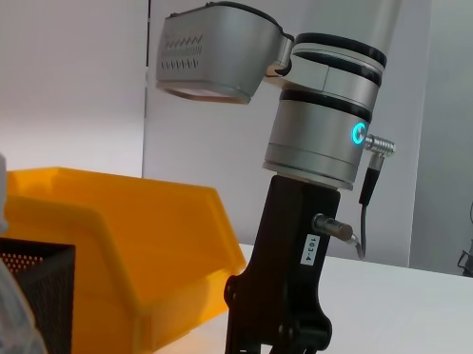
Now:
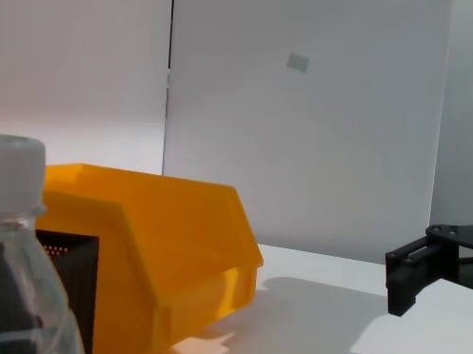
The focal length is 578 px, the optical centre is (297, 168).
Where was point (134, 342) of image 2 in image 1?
[114, 351]
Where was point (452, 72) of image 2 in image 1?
[433, 67]
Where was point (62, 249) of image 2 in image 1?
[37, 259]
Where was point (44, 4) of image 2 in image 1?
[15, 4]
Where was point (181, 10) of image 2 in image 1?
[158, 9]
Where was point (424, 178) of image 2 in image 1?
[407, 174]
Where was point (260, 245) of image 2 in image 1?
[242, 246]
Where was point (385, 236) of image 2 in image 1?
[370, 233]
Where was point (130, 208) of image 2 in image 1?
[109, 213]
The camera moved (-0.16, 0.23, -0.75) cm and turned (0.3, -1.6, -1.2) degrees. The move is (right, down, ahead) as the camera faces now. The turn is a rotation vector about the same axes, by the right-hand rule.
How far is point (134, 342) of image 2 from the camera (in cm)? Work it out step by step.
Match in image 1: (114, 351)
Lens distortion: small
With the camera's turn undone = (114, 351) rotated by (-0.3, 1.6, 1.2) degrees = (128, 349)
Shift in y = 349 − 342 = 7 px, too small to triangulate
Depth by eye ≈ 38.9 cm
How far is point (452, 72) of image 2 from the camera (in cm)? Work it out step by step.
Match in image 1: (433, 67)
Lens distortion: small
With the camera's turn undone = (433, 67) rotated by (-0.3, 1.6, 1.2) degrees = (452, 72)
Shift in x = 452 − 452 = 0 px, too small to triangulate
Depth by eye ≈ 247.8 cm
